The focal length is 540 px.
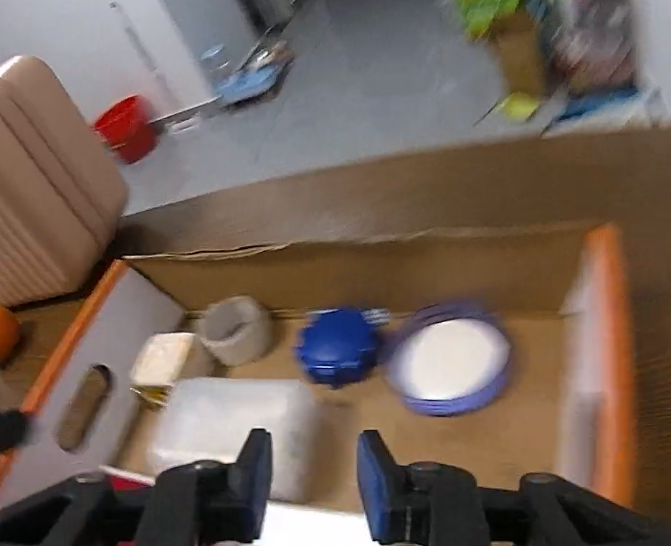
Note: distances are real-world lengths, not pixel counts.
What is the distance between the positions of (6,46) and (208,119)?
1384 mm

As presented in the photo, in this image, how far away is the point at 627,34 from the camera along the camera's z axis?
60.69 inches

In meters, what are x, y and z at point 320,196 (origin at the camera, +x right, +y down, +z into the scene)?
(-0.014, -0.068, 0.477)

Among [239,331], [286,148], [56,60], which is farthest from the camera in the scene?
[56,60]

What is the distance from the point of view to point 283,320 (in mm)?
373

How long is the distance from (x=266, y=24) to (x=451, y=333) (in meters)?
3.75

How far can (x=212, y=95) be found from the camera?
274.8 cm

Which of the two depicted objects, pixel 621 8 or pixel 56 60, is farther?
pixel 56 60

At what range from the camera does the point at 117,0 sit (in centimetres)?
234.0

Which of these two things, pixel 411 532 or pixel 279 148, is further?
pixel 279 148

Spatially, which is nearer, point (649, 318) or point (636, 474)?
point (636, 474)

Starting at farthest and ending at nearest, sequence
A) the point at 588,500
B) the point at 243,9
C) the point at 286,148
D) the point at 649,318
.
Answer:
the point at 243,9 → the point at 286,148 → the point at 649,318 → the point at 588,500

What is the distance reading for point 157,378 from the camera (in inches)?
13.08

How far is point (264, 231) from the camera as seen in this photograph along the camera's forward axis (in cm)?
47.2

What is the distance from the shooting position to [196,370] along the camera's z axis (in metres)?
0.34

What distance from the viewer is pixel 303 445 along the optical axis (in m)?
0.27

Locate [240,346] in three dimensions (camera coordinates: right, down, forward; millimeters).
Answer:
(-63, 49, 347)

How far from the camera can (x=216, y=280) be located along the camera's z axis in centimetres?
36.9

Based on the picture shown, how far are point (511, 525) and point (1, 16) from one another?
11.233ft

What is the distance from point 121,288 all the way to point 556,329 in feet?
0.98

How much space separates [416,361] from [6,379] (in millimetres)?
421

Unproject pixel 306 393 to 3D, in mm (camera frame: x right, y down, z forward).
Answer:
(-15, 64, 279)

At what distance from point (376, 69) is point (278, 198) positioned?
227.8cm
